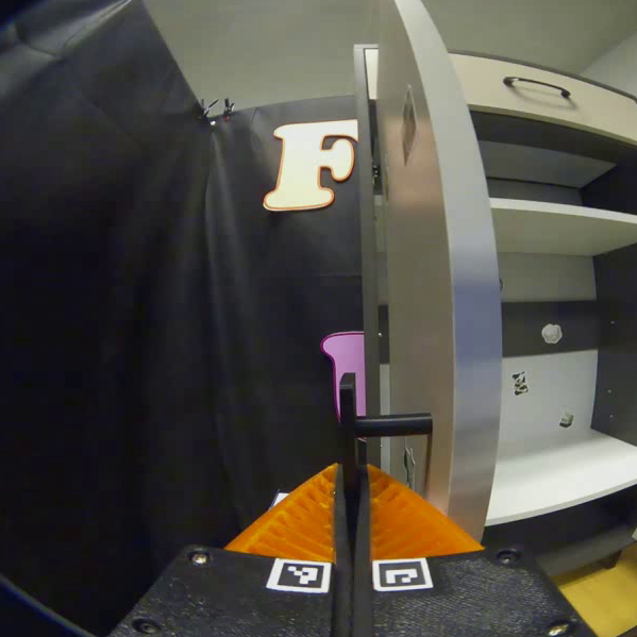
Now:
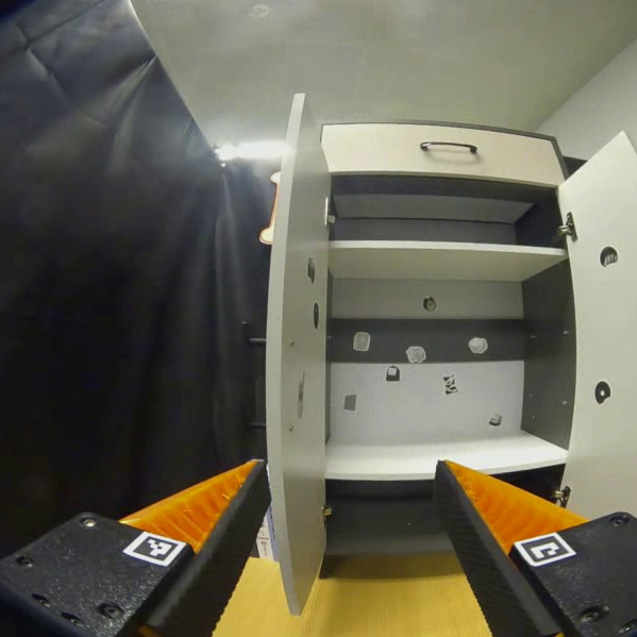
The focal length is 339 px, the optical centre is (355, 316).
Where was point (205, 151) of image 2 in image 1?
[190, 104]
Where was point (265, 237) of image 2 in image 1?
[271, 203]
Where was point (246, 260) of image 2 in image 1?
[246, 233]
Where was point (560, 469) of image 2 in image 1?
out of view
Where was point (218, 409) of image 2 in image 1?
[225, 424]
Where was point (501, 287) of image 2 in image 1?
[571, 262]
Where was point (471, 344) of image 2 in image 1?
[544, 332]
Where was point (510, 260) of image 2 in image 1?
[608, 230]
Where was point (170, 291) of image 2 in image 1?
[150, 280]
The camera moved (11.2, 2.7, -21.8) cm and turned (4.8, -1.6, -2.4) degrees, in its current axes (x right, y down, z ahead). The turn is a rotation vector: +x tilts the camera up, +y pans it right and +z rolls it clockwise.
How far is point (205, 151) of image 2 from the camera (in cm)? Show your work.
Match in image 1: (190, 104)
Lens distortion: too large to triangulate
Estimated depth ≈ 91.5 cm
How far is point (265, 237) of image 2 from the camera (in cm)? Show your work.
Match in image 1: (271, 203)
Lens distortion: too large to triangulate
Estimated depth ≈ 105.1 cm
